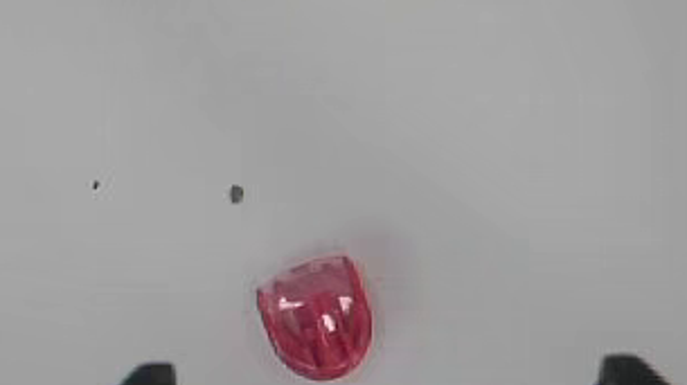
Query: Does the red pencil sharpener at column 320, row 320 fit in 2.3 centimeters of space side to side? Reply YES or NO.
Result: NO.
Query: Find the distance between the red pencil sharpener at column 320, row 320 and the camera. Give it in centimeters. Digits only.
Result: 38.0
